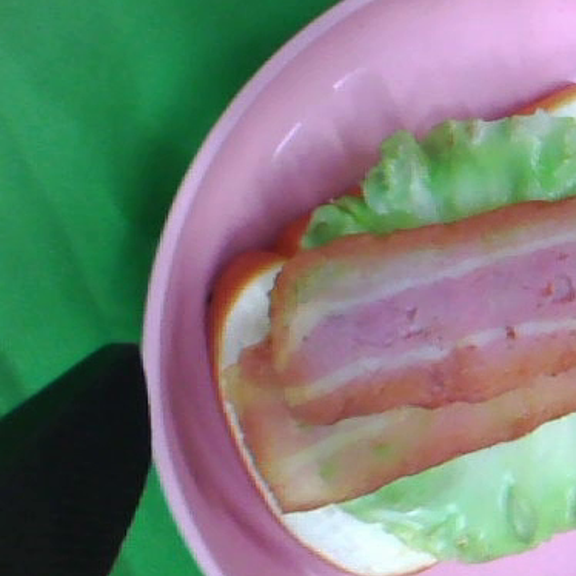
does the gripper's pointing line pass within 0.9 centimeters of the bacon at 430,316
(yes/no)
No
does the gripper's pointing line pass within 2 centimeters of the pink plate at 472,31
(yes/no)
No
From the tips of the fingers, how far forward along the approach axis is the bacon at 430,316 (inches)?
Only counting the approach direction, the bacon at 430,316 is forward of the fingertip plane by 2.4 inches.
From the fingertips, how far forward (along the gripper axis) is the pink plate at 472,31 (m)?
Ignoring sideways offset, the pink plate at 472,31 is ahead of the fingertips along the gripper's axis by 0.105 meters.
